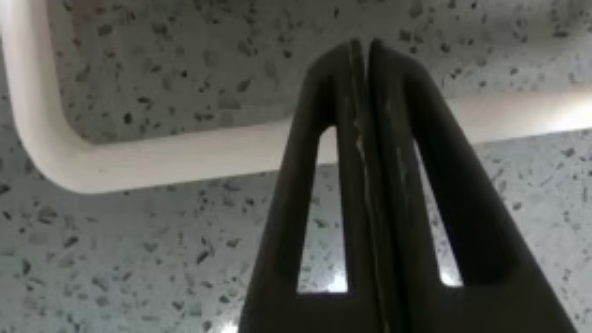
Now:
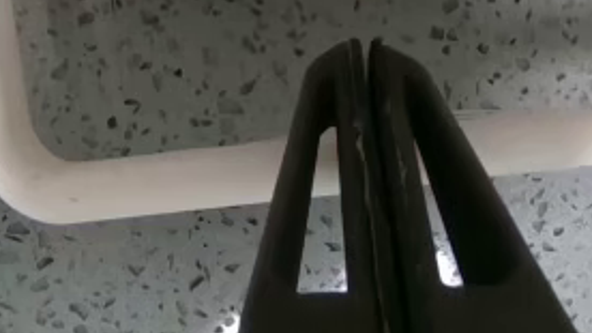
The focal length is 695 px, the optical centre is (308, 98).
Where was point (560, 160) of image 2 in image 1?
[502, 131]
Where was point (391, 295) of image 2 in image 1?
on the gripper
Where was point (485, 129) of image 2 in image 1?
hidden
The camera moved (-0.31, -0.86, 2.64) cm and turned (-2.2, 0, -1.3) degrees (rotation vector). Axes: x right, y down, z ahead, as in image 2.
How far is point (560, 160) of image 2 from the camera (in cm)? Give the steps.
In image 1: (502, 131)
Lens distortion: small
Corrected for the turn = (502, 131) rotated by (2.2, 0, 1.3) degrees = (501, 109)
Shift in x = 501 - 560 = -59 px
Pixels from centre = 501 - 308 = 193 px
Depth = (focal length * move right - pixels from centre * move ahead) / shift = (695 * (-0.31) - 193 * 2.64) / (-59) = (-215.45 - 509.52) / (-59) = -724.97 / (-59) = 12.3 cm
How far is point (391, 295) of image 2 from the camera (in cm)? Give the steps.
In image 1: it moves with the camera, so can't triangulate
Depth: about 8.1 cm
